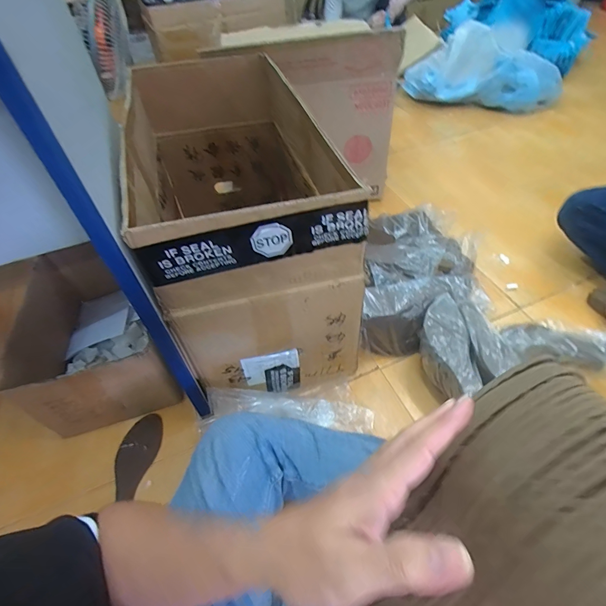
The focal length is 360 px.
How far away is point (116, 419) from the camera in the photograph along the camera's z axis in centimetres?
75.8

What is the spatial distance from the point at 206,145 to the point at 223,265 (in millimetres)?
615

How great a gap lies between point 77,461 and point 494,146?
1.657 m

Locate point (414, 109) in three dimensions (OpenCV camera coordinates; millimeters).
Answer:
(499, -865, 1620)

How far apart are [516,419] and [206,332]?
459 millimetres

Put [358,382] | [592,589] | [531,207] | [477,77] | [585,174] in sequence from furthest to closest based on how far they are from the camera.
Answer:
[477,77] → [585,174] → [531,207] → [358,382] → [592,589]

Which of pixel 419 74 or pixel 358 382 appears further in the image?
pixel 419 74

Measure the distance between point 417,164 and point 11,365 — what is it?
1408 millimetres

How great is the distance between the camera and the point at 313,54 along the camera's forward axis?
0.848m

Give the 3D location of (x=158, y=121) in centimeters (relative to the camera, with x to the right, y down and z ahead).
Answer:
(-35.5, -44.5, 88.9)

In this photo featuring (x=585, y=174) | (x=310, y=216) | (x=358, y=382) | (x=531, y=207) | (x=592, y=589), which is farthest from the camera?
(x=585, y=174)

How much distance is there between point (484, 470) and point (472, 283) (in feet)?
2.308

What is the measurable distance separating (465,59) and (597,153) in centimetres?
64.1

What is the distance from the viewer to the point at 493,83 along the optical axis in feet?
4.992

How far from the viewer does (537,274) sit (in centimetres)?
97.9

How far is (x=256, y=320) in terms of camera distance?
580mm

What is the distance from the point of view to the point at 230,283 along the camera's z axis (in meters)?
0.516

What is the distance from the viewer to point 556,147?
1.381 metres

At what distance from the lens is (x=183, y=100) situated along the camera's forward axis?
0.887 meters

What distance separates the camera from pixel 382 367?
818 millimetres

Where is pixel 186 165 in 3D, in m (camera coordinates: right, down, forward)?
(-0.315, -0.371, 0.977)

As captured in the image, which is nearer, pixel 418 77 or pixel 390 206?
pixel 390 206

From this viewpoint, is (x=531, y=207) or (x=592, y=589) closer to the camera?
(x=592, y=589)
